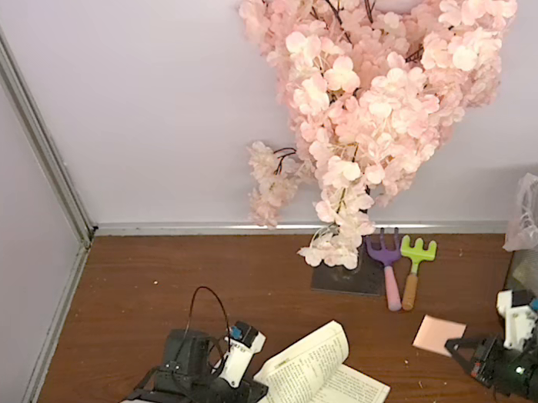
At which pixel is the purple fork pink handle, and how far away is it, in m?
(385, 254), 1.184 m
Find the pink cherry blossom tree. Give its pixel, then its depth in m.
(360, 86), 0.674 m
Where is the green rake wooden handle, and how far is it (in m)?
(416, 252), 1.178 m
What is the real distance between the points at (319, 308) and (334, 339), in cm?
16.6
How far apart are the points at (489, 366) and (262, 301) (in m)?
0.50
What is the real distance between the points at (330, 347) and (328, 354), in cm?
1.3
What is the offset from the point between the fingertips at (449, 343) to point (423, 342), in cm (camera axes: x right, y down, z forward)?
-3.2, 0.3, 3.4
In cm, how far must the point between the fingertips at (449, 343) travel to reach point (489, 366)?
10.6
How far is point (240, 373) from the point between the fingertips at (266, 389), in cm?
10.7
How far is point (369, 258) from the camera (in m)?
1.17
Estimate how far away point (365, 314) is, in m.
1.10
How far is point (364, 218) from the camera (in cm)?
80.0
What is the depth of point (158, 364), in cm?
72.7
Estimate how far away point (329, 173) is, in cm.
73.1
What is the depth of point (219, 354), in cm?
79.0
